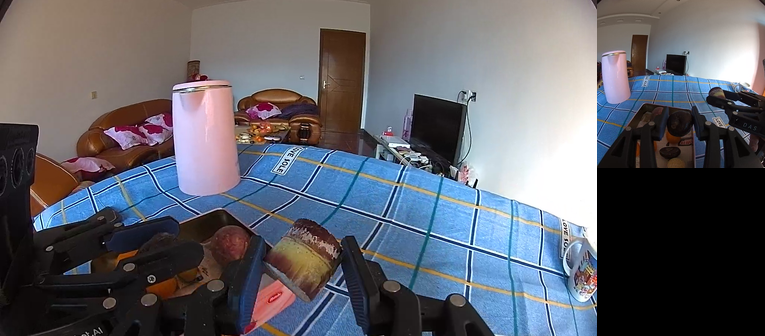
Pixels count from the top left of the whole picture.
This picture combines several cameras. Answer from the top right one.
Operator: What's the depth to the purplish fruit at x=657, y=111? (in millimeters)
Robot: Approximately 193 mm
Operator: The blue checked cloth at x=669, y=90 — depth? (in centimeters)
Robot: Approximately 40.4 cm
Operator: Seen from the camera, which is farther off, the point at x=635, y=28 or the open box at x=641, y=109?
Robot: The point at x=635, y=28
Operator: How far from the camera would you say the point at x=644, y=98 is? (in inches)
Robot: Approximately 12.6 in
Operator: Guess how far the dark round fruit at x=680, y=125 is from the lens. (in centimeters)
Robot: Approximately 8.8 cm
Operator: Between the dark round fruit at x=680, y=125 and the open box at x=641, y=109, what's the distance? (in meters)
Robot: Approximately 0.161 m
